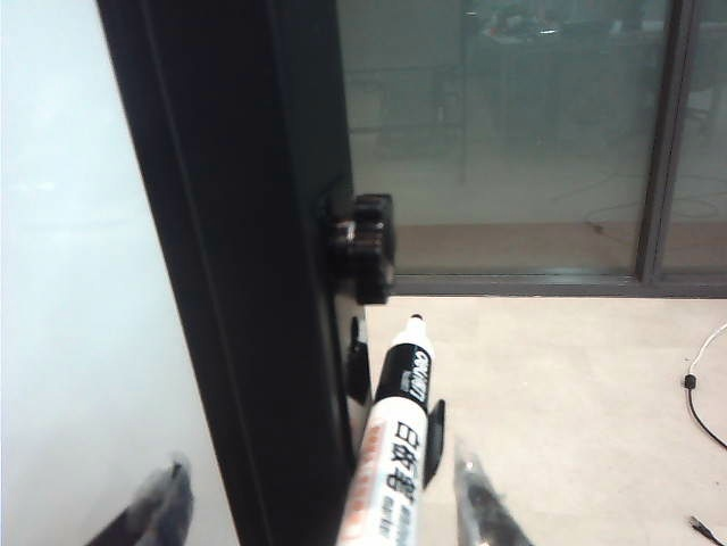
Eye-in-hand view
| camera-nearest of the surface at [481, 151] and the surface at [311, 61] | the surface at [311, 61] |
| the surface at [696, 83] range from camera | 1.5 m |
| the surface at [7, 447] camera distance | 0.4 m |
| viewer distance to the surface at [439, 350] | 1.6 m |
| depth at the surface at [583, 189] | 1.7 m |
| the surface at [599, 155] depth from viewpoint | 1.6 m |
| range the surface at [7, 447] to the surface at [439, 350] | 1.3 m |
